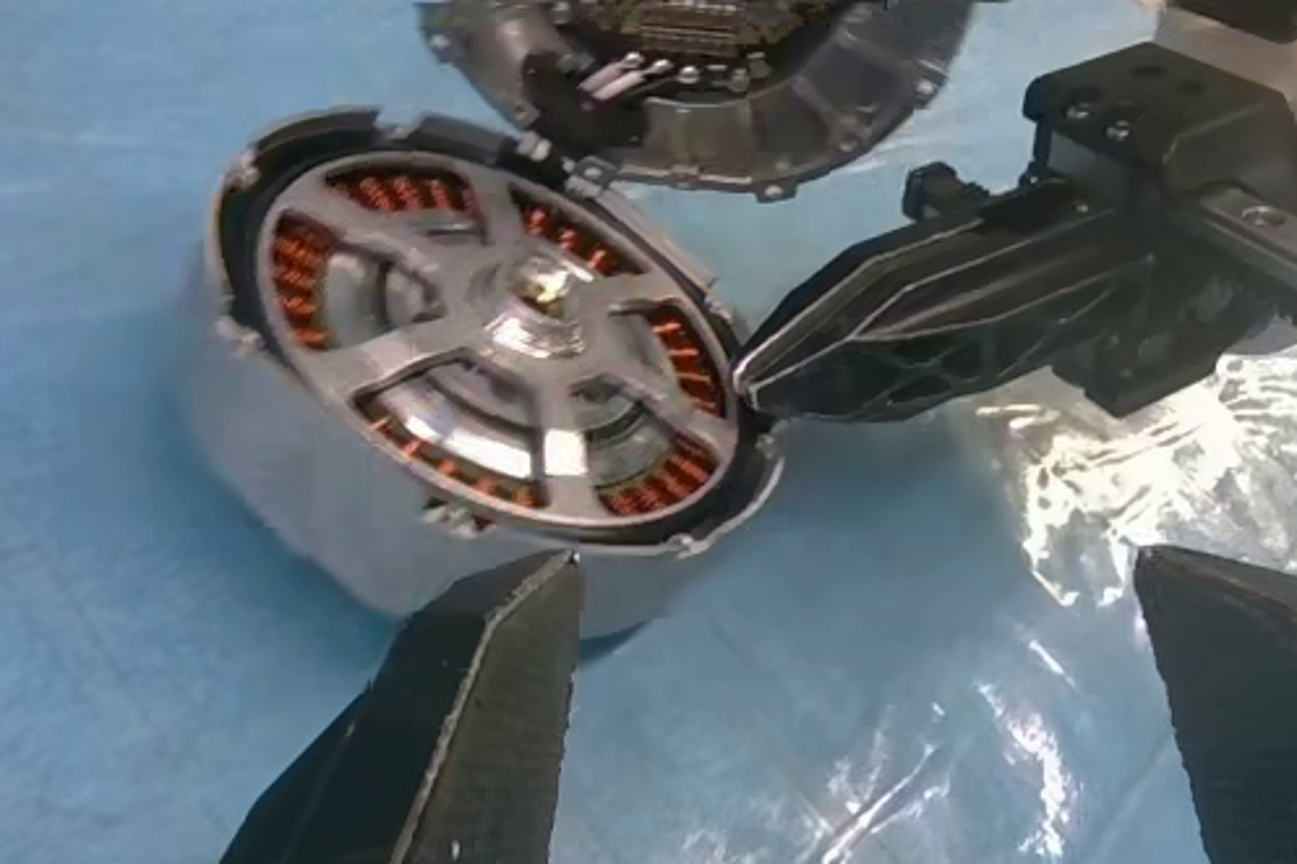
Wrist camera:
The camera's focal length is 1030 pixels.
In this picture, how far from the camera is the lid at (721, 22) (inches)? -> Approximately 6.4in.
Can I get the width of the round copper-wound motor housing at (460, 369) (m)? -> Approximately 0.090m.
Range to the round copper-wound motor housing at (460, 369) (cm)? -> Roughly 14.7cm.
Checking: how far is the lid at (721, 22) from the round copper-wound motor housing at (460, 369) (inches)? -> ~2.8in
